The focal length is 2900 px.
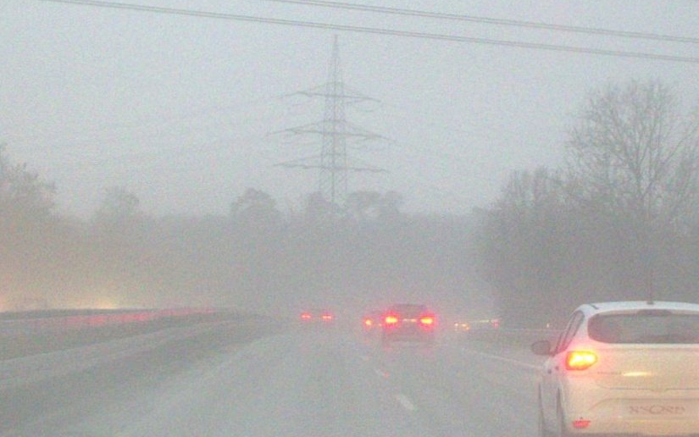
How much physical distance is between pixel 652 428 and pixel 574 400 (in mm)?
725

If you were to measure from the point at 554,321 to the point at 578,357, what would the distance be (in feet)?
1.45

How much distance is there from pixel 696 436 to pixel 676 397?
39 cm

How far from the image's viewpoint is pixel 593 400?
25.2 meters

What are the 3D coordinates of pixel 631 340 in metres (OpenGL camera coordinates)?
(2.46, -1.05, -25.21)

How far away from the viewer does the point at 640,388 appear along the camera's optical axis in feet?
82.3

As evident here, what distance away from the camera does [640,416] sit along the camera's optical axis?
25.1 metres

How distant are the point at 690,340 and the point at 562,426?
1.33m

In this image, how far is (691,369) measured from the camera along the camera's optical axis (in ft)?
82.2

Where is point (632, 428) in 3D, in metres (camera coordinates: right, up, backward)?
(2.46, -1.80, -25.13)

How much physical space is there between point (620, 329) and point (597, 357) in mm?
331

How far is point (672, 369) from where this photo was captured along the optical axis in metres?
25.0

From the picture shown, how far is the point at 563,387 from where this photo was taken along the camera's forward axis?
2513 centimetres

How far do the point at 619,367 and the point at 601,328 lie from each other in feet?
1.25

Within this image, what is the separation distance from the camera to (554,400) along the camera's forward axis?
25298 millimetres

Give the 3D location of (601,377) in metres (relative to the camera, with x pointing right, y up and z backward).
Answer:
(2.18, -1.37, -25.20)

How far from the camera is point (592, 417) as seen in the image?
2522 centimetres

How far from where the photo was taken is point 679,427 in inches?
982
